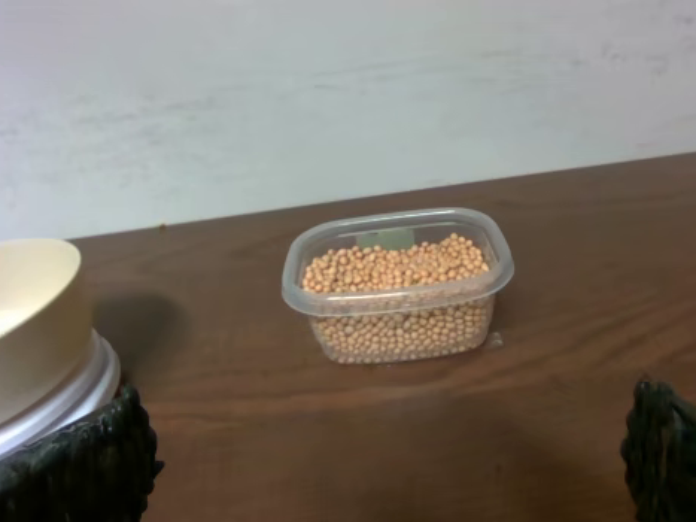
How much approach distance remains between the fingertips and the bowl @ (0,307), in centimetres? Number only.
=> 25.3
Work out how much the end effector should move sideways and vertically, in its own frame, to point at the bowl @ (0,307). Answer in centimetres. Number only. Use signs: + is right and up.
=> (-29.9, -11.4)
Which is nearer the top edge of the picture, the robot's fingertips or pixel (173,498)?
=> the robot's fingertips
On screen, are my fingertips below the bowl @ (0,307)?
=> yes
